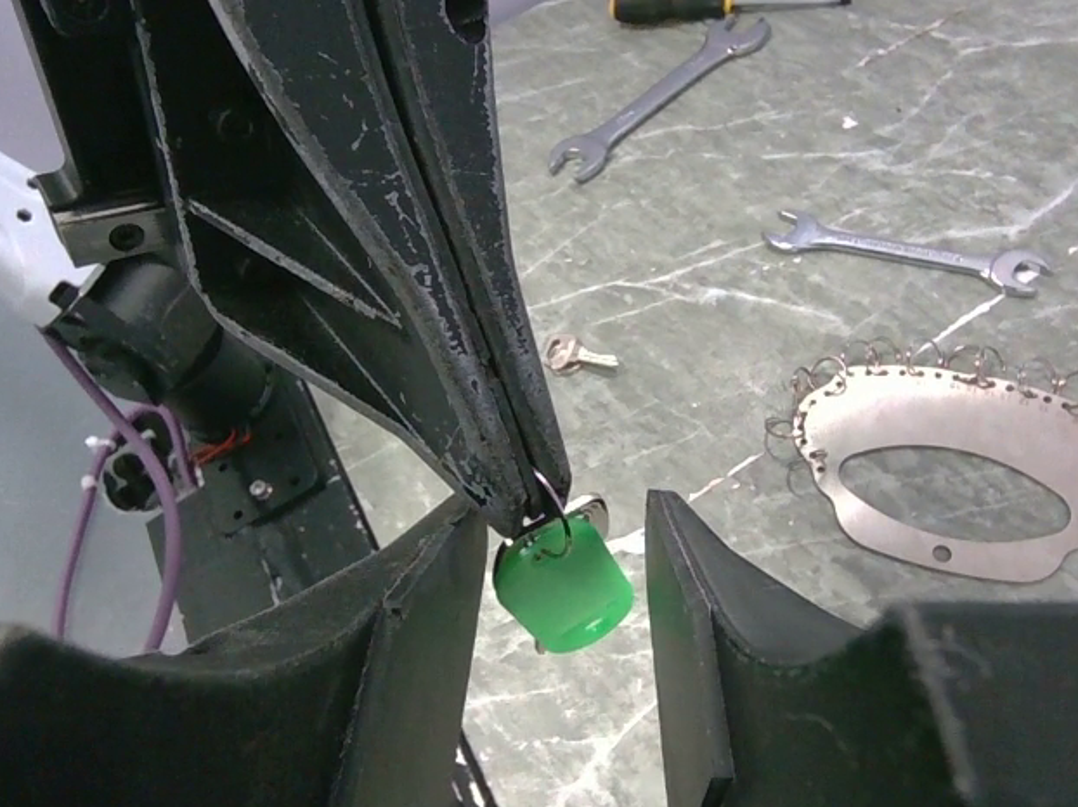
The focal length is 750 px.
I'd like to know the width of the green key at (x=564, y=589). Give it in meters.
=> 0.021 m, roughly.
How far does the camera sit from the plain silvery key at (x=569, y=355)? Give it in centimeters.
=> The depth is 48.8 cm.
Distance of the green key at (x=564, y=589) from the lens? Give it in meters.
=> Roughly 0.130 m.
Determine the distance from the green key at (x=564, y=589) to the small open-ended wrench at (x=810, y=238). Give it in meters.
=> About 0.426 m apart.
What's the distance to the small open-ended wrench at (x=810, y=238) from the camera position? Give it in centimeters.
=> Approximately 50.2 cm.
